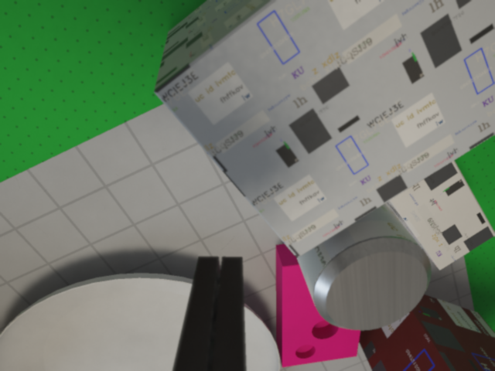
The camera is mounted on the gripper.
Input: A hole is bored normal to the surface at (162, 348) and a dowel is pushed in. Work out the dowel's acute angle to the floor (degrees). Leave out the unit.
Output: 90
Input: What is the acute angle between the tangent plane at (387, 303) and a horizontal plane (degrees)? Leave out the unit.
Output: 0
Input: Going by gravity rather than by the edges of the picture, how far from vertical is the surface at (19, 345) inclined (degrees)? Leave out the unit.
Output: 64
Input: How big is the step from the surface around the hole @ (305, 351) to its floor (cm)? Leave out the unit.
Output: 0.7
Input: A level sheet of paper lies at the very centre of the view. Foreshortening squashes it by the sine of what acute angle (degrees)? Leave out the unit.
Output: 60
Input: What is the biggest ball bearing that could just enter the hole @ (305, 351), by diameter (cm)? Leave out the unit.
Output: 1.8
